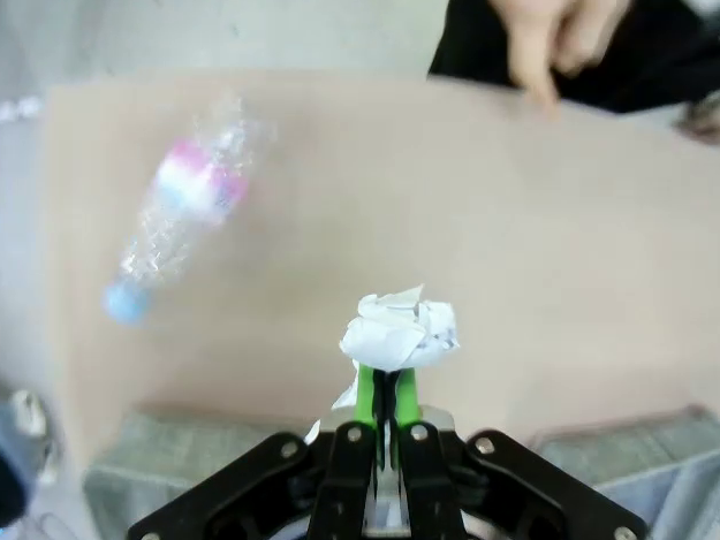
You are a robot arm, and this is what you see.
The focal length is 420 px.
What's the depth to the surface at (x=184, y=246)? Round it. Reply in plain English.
The surface at (x=184, y=246) is at a depth of 28 cm.
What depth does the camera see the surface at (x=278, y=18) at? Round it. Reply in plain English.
From where the picture was taken, the surface at (x=278, y=18) is about 105 cm away.
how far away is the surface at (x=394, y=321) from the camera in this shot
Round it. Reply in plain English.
The estimated depth of the surface at (x=394, y=321) from the camera is 13 cm.
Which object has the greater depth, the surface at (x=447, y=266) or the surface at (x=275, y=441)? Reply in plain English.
Of the surface at (x=447, y=266) and the surface at (x=275, y=441), the more distant from the viewpoint is the surface at (x=447, y=266).
